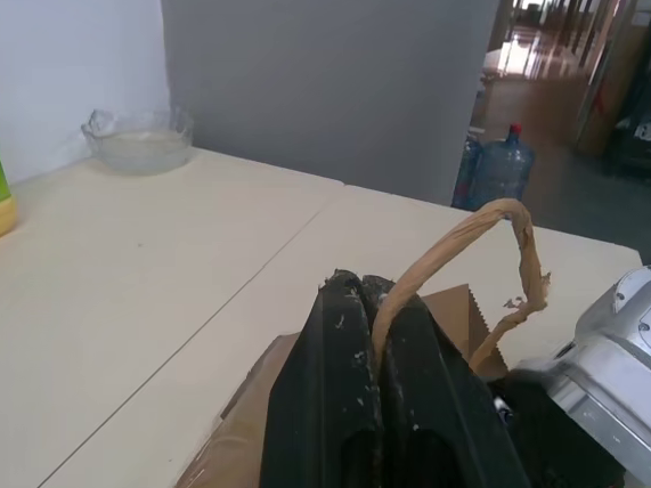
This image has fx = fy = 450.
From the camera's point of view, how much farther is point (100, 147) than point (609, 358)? Close to 0.481 m.
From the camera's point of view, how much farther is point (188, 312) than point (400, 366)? Close to 0.332 m.
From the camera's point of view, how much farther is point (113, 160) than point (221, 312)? Close to 0.239 m.
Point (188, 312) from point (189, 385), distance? I get 0.083 m.
